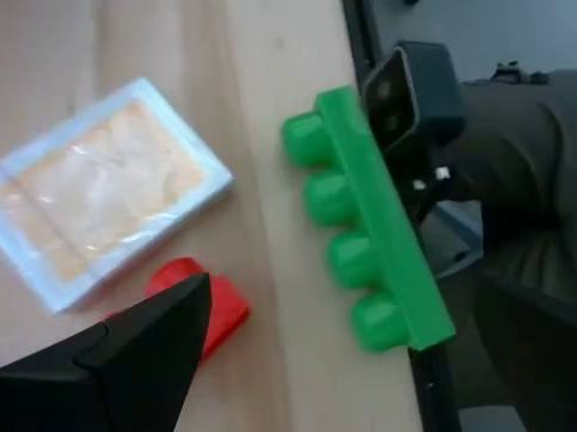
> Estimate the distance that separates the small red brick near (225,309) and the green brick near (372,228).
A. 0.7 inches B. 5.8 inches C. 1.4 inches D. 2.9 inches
D
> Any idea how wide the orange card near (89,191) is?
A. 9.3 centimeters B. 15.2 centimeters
A
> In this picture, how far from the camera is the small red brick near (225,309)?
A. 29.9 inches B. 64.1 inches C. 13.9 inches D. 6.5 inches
D
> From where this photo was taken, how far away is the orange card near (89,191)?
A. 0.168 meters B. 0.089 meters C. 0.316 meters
A
